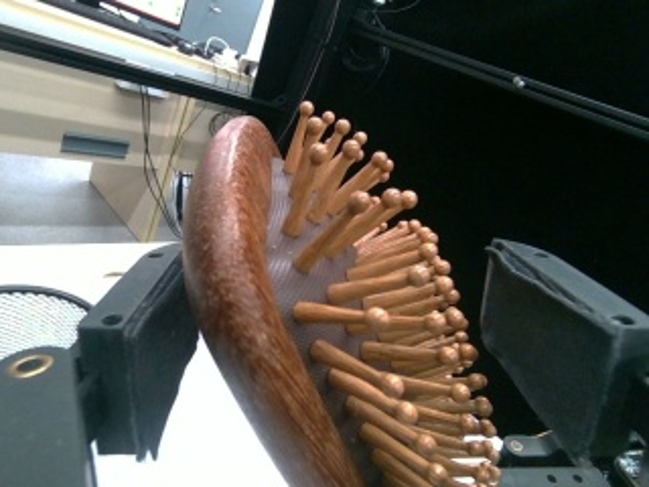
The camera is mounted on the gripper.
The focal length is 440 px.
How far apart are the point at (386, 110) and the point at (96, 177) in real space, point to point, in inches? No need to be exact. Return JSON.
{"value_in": 52}
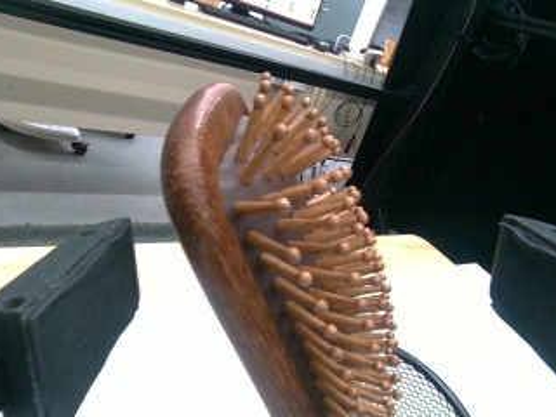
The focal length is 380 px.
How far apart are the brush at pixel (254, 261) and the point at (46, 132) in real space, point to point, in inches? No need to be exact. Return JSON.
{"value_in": 71}
